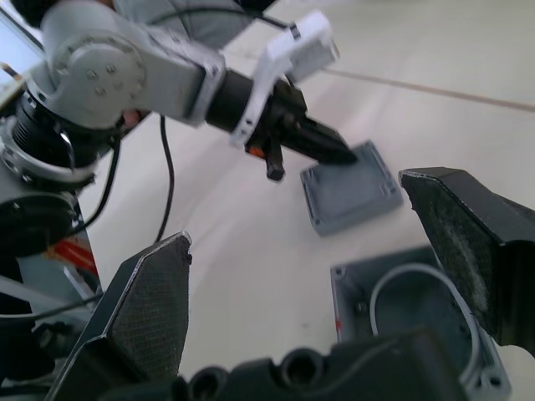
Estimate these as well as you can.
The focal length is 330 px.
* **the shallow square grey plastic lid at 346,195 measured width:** 7.2 centimeters
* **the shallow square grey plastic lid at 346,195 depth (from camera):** 26.8 centimeters
